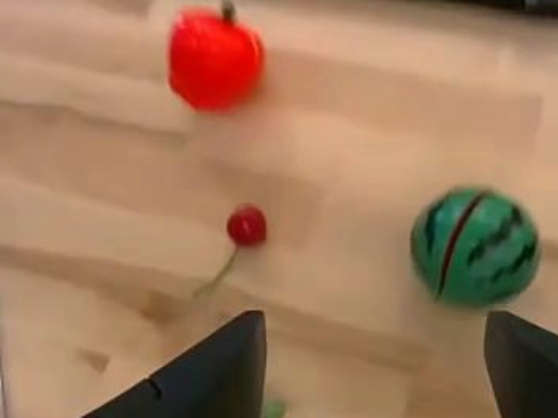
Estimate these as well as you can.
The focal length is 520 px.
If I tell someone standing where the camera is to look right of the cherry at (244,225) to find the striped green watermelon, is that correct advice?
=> yes
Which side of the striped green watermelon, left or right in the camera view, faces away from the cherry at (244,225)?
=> right
